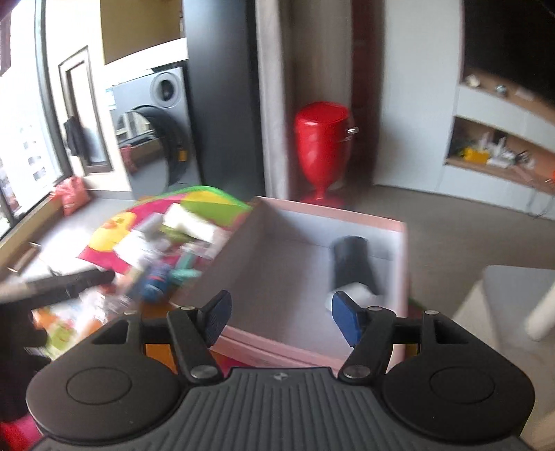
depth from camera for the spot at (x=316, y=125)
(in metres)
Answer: 1.007 metres
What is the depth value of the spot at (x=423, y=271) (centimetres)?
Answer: 106.5 centimetres
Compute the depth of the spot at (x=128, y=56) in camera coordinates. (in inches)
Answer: 39.4 inches
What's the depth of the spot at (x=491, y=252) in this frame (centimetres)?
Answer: 110.9 centimetres
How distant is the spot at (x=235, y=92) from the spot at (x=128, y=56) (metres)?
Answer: 0.740 metres
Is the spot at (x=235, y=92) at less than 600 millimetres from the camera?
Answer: No
